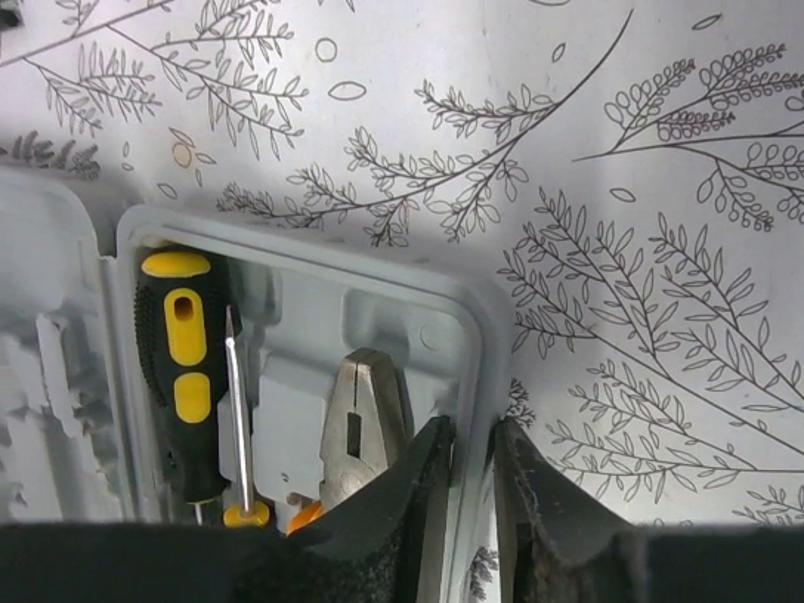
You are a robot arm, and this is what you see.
A hand reaching in from which edge of the photo is more likely to knock the tool case seen at x=80, y=458, right or left?
left
To tow the tool case seen at x=80, y=458 toward the nearer side edge of the picture, do you pull it left?
yes
